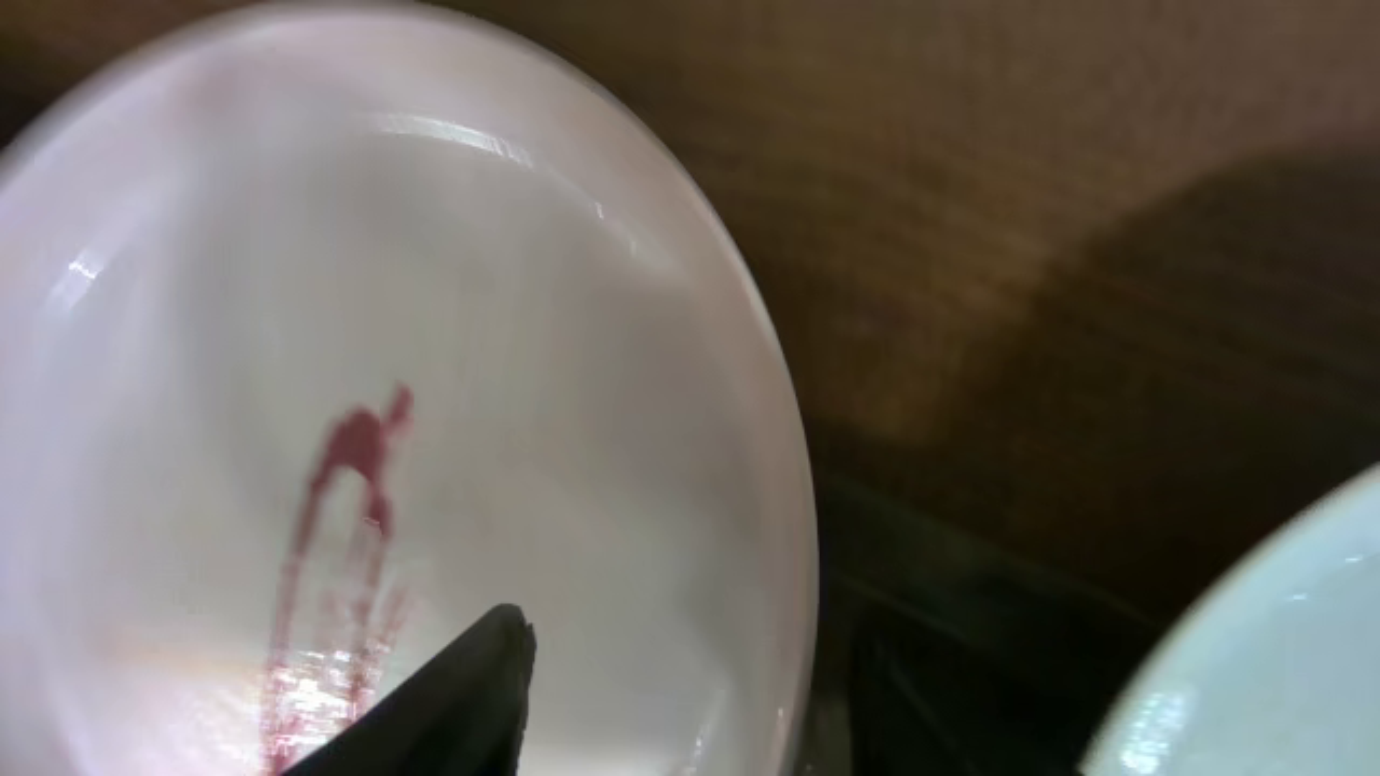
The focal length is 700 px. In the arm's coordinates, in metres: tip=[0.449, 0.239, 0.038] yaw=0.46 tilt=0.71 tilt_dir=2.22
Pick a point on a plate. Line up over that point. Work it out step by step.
Plate: at (399, 399)
Where the gripper would land: (711, 627)
Offset right in the image ≈ -0.062 m
Offset up in the image ≈ 0.043 m
Image right, in the arm's axes = (cos(yaw), sin(yaw)) = (cos(0.46), sin(0.46)) = (0.896, 0.444)
Image up, in the arm's axes = (-sin(yaw), cos(yaw)) = (-0.444, 0.896)
Move = offset right × image right + offset up × image up = -0.062 × (0.896, 0.444) + 0.043 × (-0.444, 0.896) = (-0.075, 0.011) m
Target = tip + move = (0.449, 0.239) + (-0.075, 0.011) = (0.374, 0.250) m
Distance to move = √((-0.075)² + 0.011²) = 0.076 m
Lined up before the move (within 0.02 m)? 0.076 ≥ 0.02, so no
